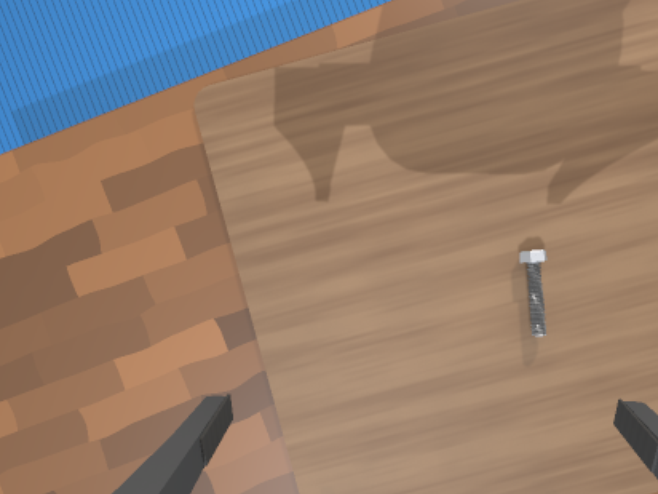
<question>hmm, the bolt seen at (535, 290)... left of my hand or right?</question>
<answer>right</answer>
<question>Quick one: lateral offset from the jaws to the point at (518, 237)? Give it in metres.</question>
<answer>right 0.062 metres</answer>
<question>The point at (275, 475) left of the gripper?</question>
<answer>yes</answer>
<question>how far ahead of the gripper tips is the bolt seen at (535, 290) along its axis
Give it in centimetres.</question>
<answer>11.0 centimetres</answer>
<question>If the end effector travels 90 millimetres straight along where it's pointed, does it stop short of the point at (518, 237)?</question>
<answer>yes</answer>
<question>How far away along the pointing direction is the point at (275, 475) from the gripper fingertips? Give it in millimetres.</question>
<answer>89 millimetres</answer>
